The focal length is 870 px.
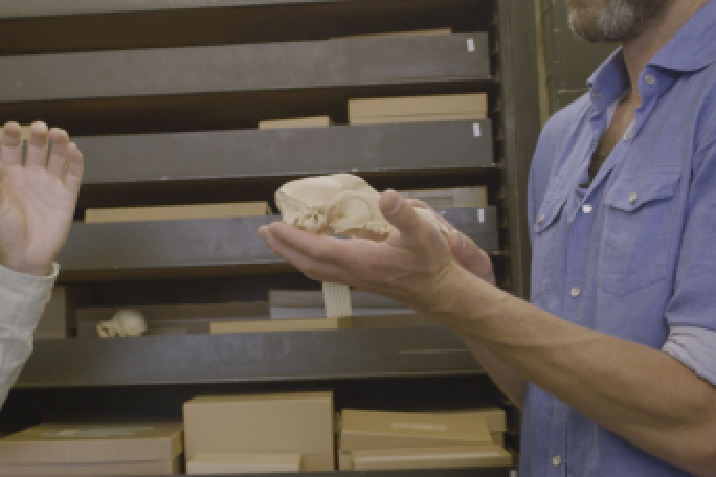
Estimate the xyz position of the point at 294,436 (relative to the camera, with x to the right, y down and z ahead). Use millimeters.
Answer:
(-163, 497, 2182)

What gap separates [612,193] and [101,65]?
136cm

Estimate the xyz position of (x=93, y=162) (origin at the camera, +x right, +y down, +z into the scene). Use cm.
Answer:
(-68, -20, 217)

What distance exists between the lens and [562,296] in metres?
1.52

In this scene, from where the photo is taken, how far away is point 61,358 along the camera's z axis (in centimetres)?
212

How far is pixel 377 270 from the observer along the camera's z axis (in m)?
1.31

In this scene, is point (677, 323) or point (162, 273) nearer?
point (677, 323)

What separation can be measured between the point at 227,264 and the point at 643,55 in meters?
1.12

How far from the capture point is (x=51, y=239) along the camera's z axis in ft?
5.55

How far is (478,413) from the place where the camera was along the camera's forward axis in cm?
229

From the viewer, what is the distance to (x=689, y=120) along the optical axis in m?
1.40

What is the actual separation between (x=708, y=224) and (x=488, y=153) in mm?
972

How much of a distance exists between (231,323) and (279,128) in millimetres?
512

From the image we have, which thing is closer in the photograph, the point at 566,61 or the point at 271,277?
the point at 566,61

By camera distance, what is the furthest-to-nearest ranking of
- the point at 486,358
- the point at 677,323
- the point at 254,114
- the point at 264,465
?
the point at 254,114, the point at 264,465, the point at 486,358, the point at 677,323

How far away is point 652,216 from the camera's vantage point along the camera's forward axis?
138cm

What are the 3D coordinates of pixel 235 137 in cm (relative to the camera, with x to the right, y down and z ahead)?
(-31, -26, 220)

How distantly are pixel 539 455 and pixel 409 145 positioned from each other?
910 millimetres

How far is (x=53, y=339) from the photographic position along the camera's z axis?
83.5 inches

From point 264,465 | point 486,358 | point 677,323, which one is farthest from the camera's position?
point 264,465

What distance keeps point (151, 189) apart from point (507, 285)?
983 millimetres

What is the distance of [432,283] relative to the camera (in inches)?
51.5

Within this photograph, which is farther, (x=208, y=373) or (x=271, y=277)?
(x=271, y=277)
